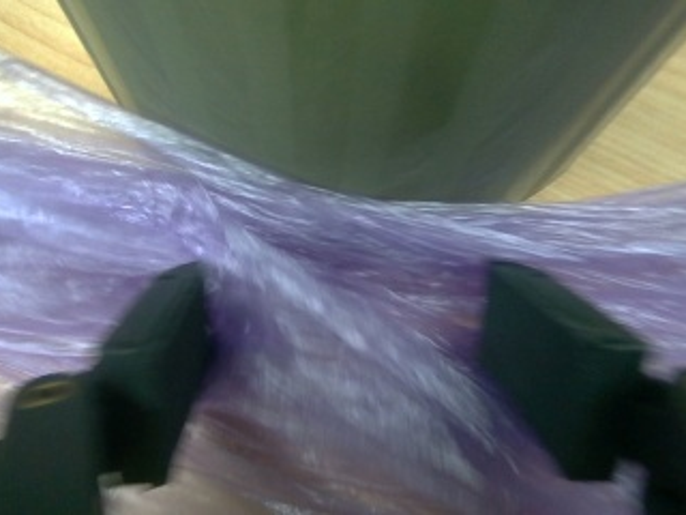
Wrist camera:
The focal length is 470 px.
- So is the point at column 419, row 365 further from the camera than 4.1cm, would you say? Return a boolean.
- True
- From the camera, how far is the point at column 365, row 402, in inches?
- 3.3in.
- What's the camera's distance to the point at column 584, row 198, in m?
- Somewhere near 0.120m.
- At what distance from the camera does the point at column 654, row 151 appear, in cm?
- It's roughly 14.2cm from the lens.
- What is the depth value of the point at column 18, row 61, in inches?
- Its depth is about 5.7in.
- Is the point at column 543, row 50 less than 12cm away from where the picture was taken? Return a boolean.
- True
